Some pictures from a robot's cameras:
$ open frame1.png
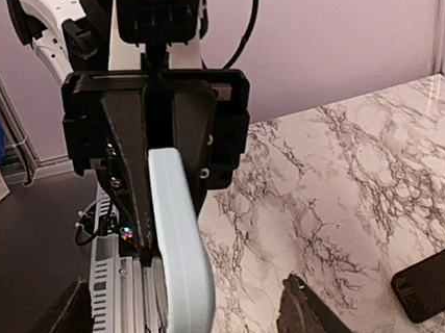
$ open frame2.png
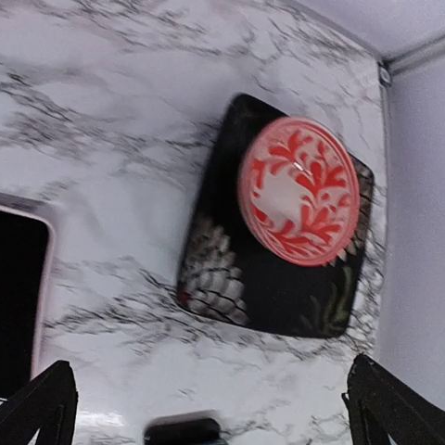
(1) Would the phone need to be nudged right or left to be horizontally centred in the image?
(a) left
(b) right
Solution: b
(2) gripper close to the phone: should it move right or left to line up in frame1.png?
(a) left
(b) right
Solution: b
